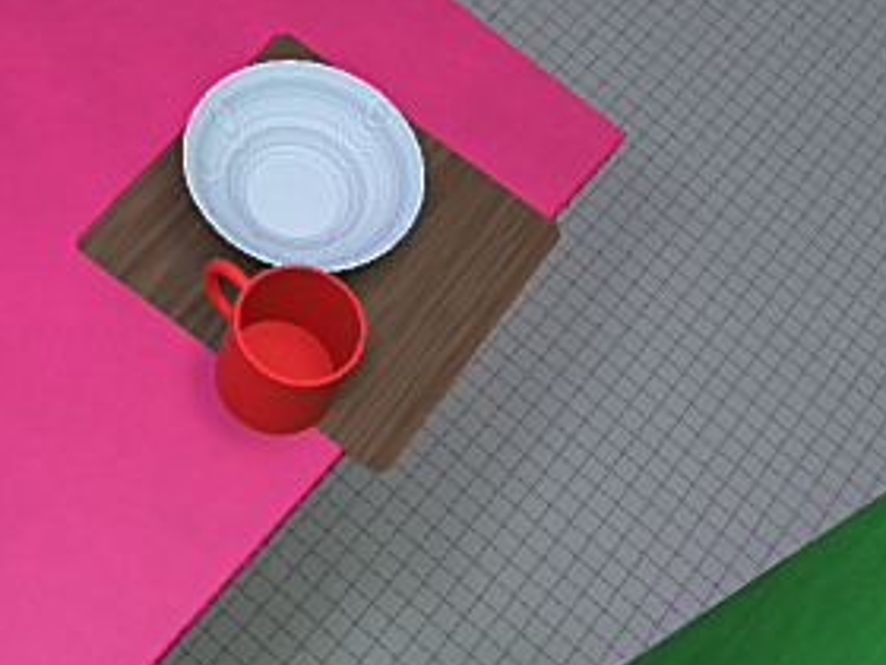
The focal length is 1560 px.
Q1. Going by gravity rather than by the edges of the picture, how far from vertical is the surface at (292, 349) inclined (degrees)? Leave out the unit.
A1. 89

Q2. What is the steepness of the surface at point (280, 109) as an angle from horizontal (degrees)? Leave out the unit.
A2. 43

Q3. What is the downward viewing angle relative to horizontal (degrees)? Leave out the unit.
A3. 60

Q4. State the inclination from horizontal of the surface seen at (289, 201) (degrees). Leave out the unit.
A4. 0

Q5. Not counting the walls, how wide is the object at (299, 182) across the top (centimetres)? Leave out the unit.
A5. 17.1

